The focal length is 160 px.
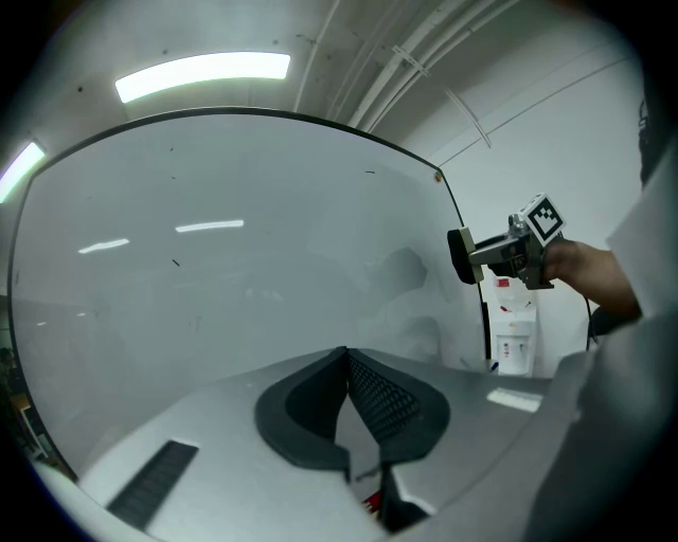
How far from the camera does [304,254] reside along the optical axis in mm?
202

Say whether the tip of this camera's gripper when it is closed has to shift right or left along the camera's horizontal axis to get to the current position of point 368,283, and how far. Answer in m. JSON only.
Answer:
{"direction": "right", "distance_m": 0.033}

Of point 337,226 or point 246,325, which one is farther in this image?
point 337,226

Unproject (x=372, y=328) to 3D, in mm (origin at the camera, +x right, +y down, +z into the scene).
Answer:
(46, 91, 232)

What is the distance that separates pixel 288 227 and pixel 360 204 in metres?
0.138

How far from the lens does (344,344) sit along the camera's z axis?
20.5cm

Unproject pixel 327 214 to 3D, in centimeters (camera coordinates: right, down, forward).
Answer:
(-2.1, -8.2, 23.2)

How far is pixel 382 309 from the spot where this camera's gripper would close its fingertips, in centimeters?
15.1

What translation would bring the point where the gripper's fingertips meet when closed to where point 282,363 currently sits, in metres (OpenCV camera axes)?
(-0.076, 0.055, 0.052)

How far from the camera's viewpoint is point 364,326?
0.226 meters

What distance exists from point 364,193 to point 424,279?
218mm

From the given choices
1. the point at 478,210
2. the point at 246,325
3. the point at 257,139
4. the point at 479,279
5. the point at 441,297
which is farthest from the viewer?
the point at 478,210

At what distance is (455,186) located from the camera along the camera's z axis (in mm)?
1151

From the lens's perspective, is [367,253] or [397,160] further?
[397,160]

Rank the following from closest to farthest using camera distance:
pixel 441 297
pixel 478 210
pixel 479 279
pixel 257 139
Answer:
pixel 257 139 < pixel 479 279 < pixel 441 297 < pixel 478 210

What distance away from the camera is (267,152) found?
7.88 inches

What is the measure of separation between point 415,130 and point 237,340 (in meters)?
2.191

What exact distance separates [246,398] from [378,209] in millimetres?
353

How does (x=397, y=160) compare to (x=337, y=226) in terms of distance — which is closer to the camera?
(x=337, y=226)

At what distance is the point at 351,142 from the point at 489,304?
4.379ft

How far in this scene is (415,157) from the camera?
451mm

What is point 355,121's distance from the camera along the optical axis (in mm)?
1238

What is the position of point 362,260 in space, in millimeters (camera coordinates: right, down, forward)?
(33, -13, 247)

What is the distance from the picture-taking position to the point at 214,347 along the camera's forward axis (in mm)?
131

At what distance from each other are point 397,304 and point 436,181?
514mm

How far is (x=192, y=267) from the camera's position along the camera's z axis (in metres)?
0.134

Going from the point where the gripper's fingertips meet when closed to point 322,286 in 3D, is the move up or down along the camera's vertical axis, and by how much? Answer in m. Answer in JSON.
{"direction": "up", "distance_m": 0.031}
